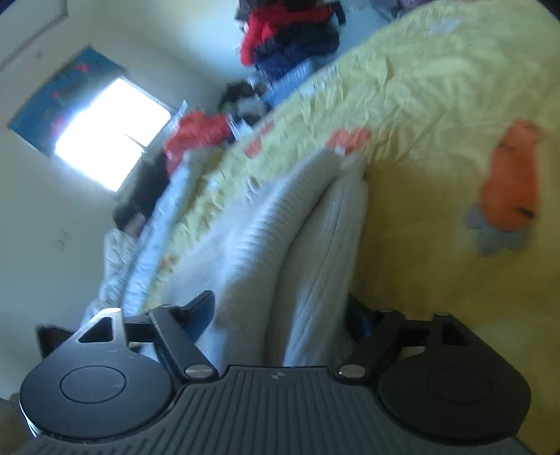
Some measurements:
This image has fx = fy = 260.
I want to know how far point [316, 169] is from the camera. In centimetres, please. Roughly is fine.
around 16 cm
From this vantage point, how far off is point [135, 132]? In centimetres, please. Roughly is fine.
around 205 cm
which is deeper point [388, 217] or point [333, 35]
point [333, 35]
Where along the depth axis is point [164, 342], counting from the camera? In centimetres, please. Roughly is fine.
around 7 cm
